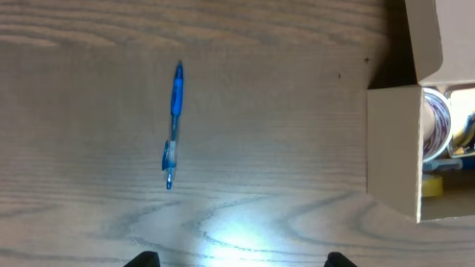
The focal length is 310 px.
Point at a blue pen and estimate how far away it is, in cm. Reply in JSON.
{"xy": [170, 157], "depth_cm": 36.7}
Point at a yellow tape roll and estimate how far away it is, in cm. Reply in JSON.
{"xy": [432, 181], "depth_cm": 35.4}
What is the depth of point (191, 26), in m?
0.346
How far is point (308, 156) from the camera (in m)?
0.386
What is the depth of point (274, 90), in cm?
36.7
